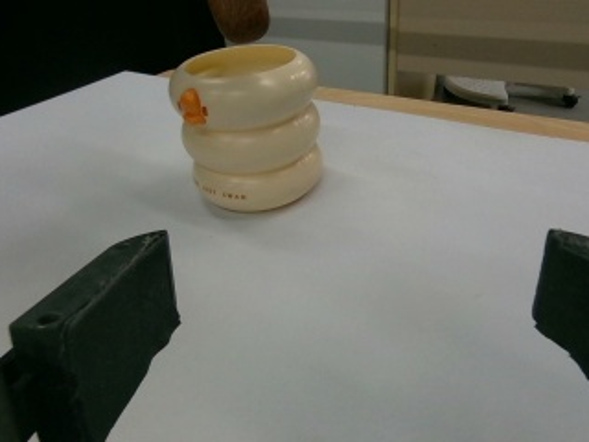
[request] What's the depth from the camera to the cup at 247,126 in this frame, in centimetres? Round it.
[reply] 26 centimetres
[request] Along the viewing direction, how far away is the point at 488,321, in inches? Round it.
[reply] 8 inches
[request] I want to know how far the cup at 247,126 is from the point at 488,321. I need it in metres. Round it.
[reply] 0.18 metres
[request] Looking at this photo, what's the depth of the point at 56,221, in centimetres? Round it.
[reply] 32 centimetres
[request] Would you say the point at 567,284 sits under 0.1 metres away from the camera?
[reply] Yes
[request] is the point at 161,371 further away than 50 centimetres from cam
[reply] No
